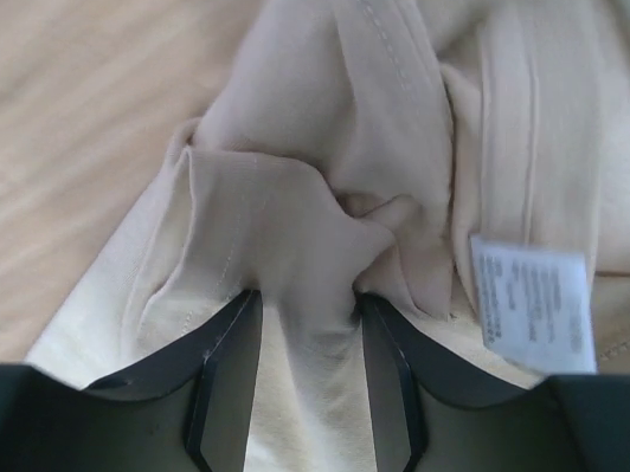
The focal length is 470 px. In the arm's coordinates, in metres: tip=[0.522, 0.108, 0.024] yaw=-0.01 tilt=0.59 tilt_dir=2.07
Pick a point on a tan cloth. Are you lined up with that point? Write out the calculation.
Tan cloth: at (409, 108)
Spot straight below the gripper: (311, 299)
Gap right in the picture ≈ 0.027 m
Gap up in the picture ≈ 0.060 m
Picture right, in the arm's axes = (cos(yaw), sin(yaw)) = (cos(-0.01), sin(-0.01)) = (1.000, -0.010)
Picture up, in the arm's axes = (-sin(yaw), cos(yaw)) = (0.010, 1.000)
Move = gap right × picture right + gap up × picture up = 0.027 × (1.000, -0.010) + 0.060 × (0.010, 1.000) = (0.028, 0.060) m
New position = tip + move = (0.522, 0.108) + (0.028, 0.060) = (0.550, 0.168) m
Length of the move = √(0.028² + 0.060²) = 0.066 m
Lined up (within 0.02 m)? 0.066 ≥ 0.02, so no
